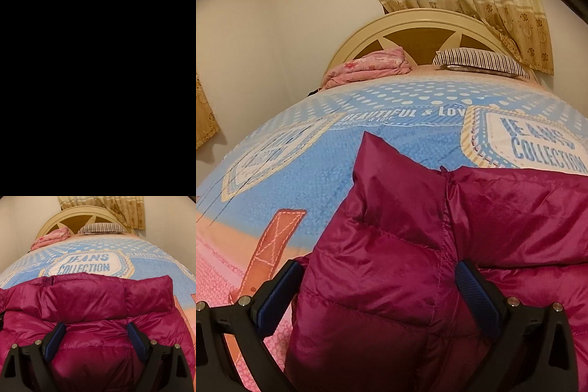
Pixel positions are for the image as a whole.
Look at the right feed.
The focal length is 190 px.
Does the spot at pixel (407, 51) or the magenta quilted puffer jacket at (400, 256) sit farther from the camera?
=> spot at pixel (407, 51)
Quick one: depth of the spot at pixel (294, 205)? (in cm) Leave out the unit.
=> 20.3
camera to the spot at pixel (467, 77) distance pls
(in cm) Leave out the unit.
=> 73.0
Quick one: depth of the spot at pixel (491, 290)? (in cm) Leave out the unit.
=> 6.7
For this image, determine the depth of the spot at pixel (296, 158). (in cm) Leave out the unit.
=> 29.3
